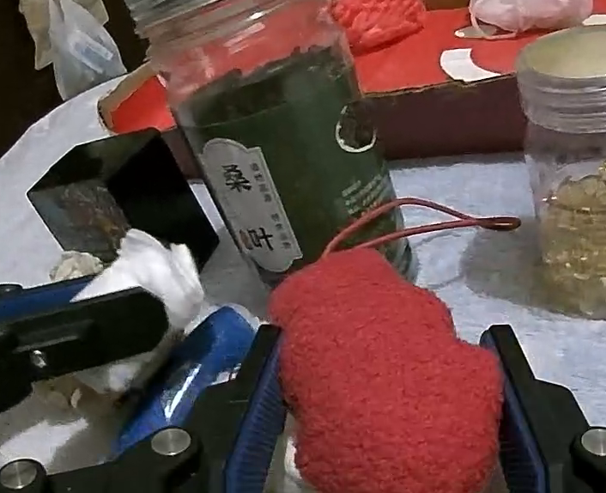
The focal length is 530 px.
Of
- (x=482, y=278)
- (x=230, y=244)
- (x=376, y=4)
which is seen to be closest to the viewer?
(x=482, y=278)

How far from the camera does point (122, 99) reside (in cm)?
32.7

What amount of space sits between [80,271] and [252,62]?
13.0cm

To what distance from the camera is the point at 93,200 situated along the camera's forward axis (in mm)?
211

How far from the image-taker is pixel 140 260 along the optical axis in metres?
0.148

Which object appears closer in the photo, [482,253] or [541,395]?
[541,395]

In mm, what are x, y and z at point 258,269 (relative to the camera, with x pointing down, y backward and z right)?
(7, -171, -14)

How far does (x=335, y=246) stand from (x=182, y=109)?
5.9 centimetres

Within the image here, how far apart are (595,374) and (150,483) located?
4.50 inches

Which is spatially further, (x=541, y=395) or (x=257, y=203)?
(x=257, y=203)

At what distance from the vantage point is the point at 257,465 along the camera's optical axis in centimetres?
8.8

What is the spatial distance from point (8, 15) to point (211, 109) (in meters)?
1.468

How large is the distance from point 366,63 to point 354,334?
306 mm

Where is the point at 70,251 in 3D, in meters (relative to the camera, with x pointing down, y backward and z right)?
(0.004, -0.249, -0.117)

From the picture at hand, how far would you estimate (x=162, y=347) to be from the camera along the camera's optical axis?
15.9cm

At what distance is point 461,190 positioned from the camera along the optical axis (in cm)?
21.3

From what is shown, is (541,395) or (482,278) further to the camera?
(482,278)

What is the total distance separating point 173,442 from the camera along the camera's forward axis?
0.080 meters

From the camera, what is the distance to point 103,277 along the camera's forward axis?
0.487 feet

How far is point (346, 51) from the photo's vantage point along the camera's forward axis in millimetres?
146

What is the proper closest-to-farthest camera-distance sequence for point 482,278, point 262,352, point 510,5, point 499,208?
point 262,352
point 482,278
point 499,208
point 510,5

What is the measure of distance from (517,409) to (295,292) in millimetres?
57

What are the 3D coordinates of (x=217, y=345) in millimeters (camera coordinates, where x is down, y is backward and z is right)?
(33, -175, -29)
